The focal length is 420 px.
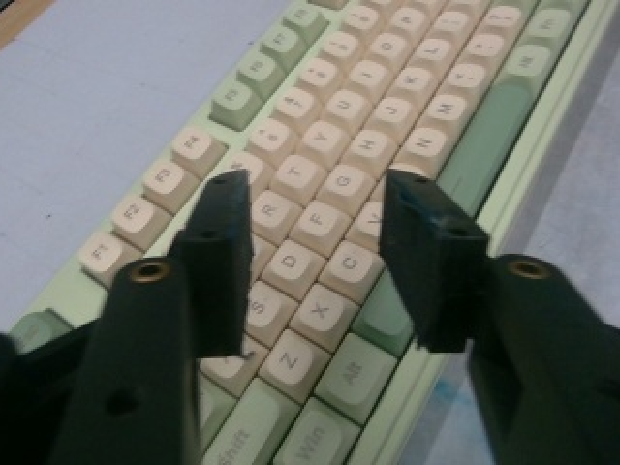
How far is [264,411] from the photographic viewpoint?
12.5 centimetres

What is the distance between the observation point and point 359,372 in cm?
12.7

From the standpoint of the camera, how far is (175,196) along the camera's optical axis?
0.544 ft

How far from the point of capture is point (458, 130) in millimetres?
165

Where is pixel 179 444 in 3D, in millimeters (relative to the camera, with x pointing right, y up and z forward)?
(-14, -23, 45)

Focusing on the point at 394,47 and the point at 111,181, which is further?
the point at 111,181

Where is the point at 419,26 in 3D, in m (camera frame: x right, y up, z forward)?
(0.049, 0.093, 0.191)

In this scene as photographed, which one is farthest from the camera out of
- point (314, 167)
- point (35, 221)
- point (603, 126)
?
point (35, 221)

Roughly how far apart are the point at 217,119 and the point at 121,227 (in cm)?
6.4

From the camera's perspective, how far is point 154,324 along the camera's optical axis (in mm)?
63

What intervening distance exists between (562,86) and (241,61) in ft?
0.45

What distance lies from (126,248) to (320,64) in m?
0.11

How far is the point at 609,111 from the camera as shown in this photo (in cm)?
18.7

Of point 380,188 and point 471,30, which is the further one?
point 471,30

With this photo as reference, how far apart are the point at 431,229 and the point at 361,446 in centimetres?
7.6

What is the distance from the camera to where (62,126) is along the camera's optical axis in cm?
25.5

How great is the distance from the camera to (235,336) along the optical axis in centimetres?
8.4

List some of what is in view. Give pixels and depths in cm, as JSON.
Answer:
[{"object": "cream keys", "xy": [310, 227], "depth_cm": 15.2}]
